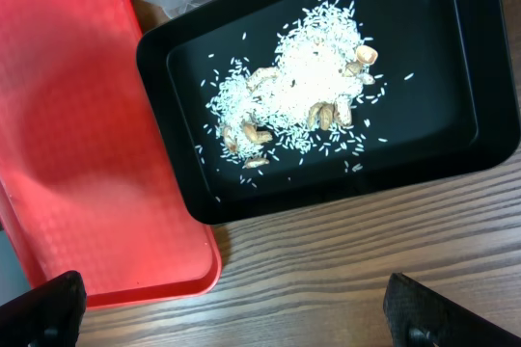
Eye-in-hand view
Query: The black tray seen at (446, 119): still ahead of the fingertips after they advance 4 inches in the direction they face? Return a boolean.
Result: True
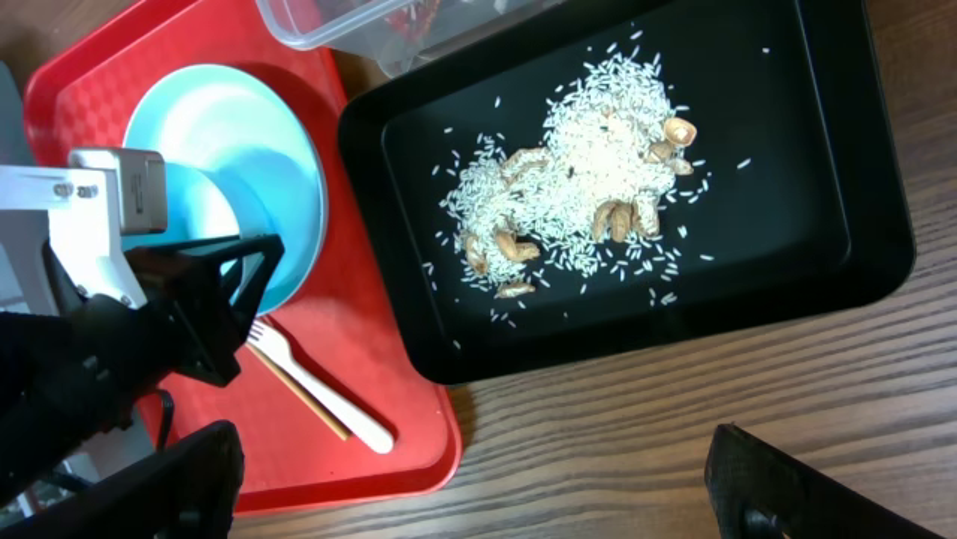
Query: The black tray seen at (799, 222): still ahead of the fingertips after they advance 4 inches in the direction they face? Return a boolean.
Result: True
